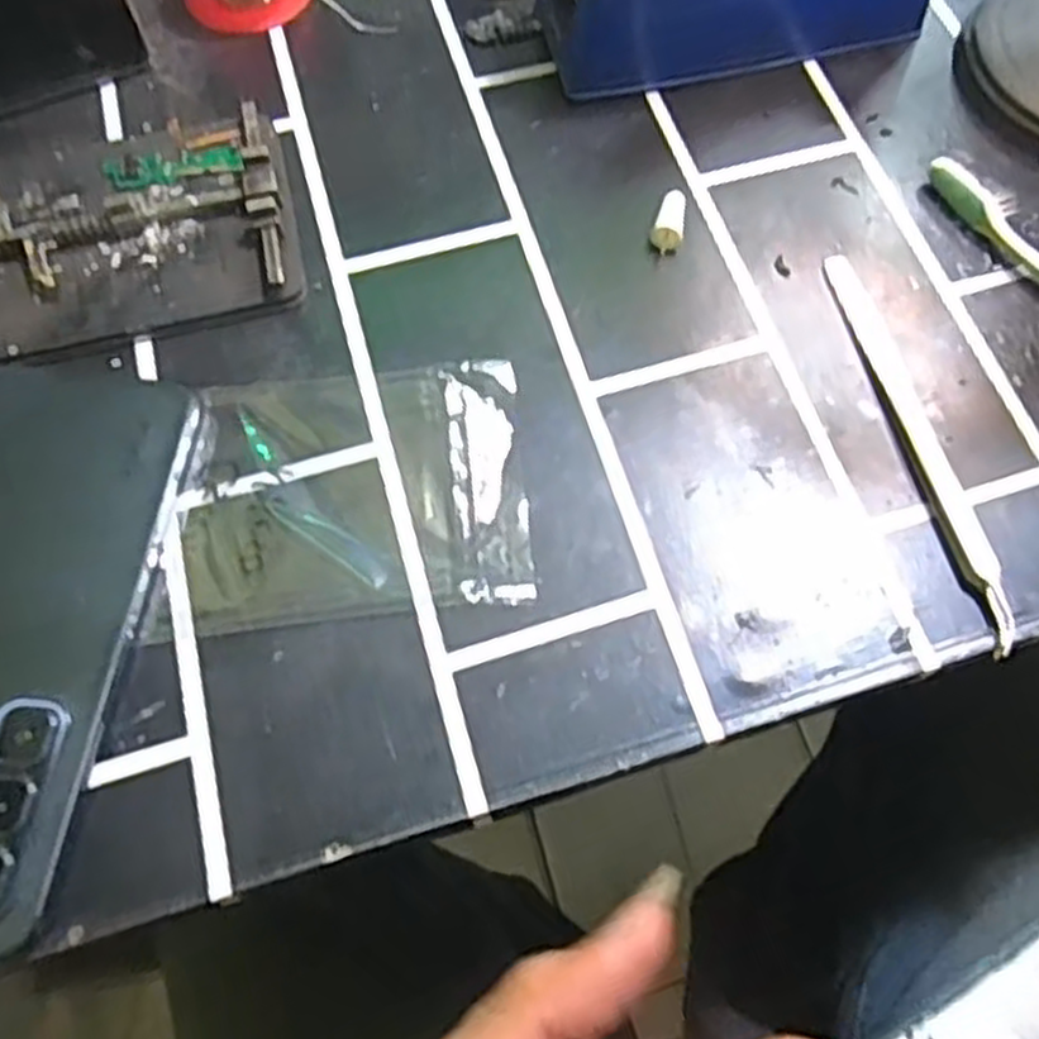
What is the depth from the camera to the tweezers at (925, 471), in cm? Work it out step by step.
Edge pixels: (834, 256), (1014, 647)
Actual size parallel to the image plane ≈ 14.5 cm
Size in the image = √((1014 − 834)² + (647 − 256)²) = 430 px
Focal length ≈ 980 px
Distance = focal length × actual size / size in the image = 980 × 14.5 / 430 = 33.0 cm
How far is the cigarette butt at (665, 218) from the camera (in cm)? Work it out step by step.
Edge pixels: (679, 190), (660, 255)
Actual size parallel to the image plane ≈ 2.6 cm
Size in the image = √((679 − 660)² + (255 − 190)²) = 68 px
Distance = focal length × actual size / size in the image = 980 × 2.6 / 68 = 37.5 cm
